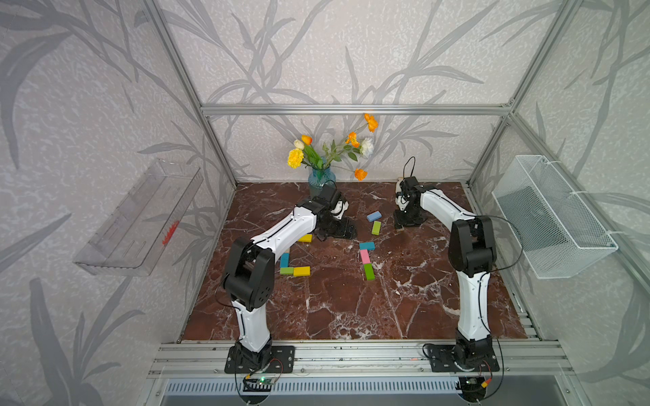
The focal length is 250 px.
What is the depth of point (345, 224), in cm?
80.7
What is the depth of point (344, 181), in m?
1.252
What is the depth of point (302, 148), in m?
0.972
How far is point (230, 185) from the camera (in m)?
1.241
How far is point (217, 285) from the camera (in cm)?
90.6
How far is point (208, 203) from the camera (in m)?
1.063
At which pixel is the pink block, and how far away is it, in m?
(365, 257), 0.962 m
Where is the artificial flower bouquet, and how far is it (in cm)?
(304, 152), 100.9 cm
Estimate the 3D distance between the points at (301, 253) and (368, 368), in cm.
45.2
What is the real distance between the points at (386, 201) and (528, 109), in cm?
63.0
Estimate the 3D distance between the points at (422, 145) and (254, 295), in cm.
94.1
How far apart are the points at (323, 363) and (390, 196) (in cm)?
72.8
